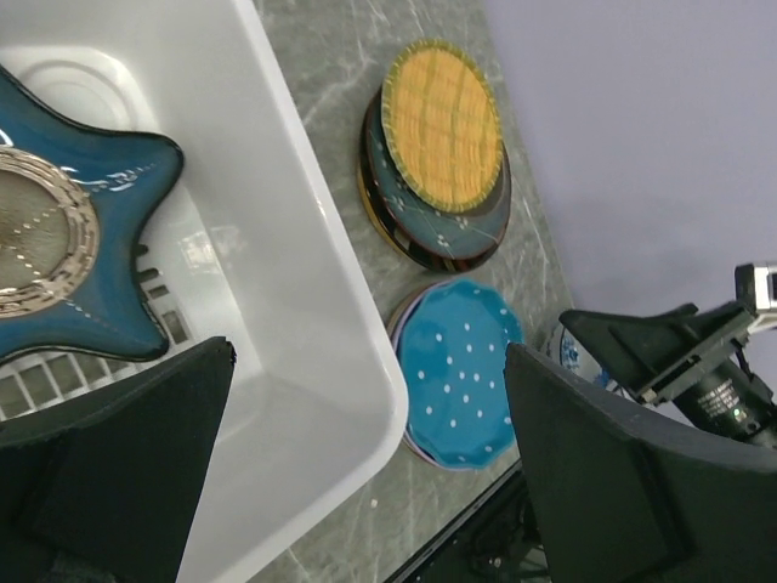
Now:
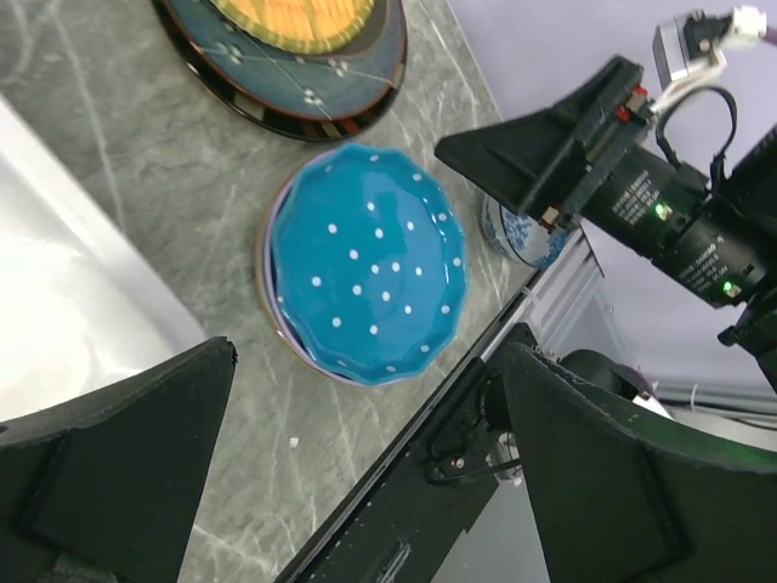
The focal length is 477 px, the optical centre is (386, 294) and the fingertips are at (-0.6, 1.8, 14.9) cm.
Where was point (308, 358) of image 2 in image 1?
[407, 433]
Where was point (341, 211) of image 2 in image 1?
[447, 326]
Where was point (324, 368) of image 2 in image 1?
[417, 444]
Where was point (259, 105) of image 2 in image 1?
[408, 239]
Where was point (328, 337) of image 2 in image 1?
[421, 420]
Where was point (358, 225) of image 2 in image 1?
[456, 339]
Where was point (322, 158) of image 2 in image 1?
[442, 284]
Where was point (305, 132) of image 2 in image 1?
[432, 264]
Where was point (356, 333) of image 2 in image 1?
[440, 422]
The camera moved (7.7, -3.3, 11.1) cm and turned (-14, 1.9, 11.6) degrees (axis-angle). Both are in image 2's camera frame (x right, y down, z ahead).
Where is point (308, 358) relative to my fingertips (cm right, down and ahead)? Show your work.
Same point in image 1: (407, 433)
Lens distortion: small
Corrected for the turn = (407, 433) rotated by (14, -1.9, -11.6) degrees = (406, 308)
Parallax in x = 406 - 308 = 98 px
Pixels from centre = 406 - 386 = 20 px
Depth = (focal length · move right - pixels from centre · move ahead) / parallax = (477 · 7.7 - 20 · 11.1) / 98 = (3672.9 - 222) / 98 = 3450.9 / 98 = 35.2 cm
Right of the camera = (x - centre x) · depth / focal length = (308 - 386) · 35.2 / 477 = -5.8 cm
Down from the camera = (y - centre y) · depth / focal length = (358 - 294) · 35.2 / 477 = 4.7 cm
From the fingertips = (right, down, depth) - fingertips = (-5.8, 4.7, 35.2) - (-0.6, 1.8, 14.9) = (-5.2, 2.9, 20.3) cm
Between the fingers? no
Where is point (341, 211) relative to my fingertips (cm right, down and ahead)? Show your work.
Same point in image 1: (447, 326)
Lens distortion: small
Corrected for the turn = (447, 326) rotated by (14, -1.9, -11.6) degrees = (425, 198)
Parallax in x = 425 - 341 = 84 px
Pixels from centre = 425 - 386 = 39 px
Depth = (focal length · move right - pixels from centre · move ahead) / parallax = (477 · 7.7 - 39 · 11.1) / 84 = (3672.9 - 432.9) / 84 = 3240 / 84 = 38.6 cm
Right of the camera = (x - centre x) · depth / focal length = (341 - 386) · 38.6 / 477 = -3.6 cm
Down from the camera = (y - centre y) · depth / focal length = (211 - 294) · 38.6 / 477 = -6.7 cm
From the fingertips = (right, down, depth) - fingertips = (-3.6, -6.7, 38.6) - (-0.6, 1.8, 14.9) = (-3.0, -8.5, 23.7) cm
Between the fingers? no
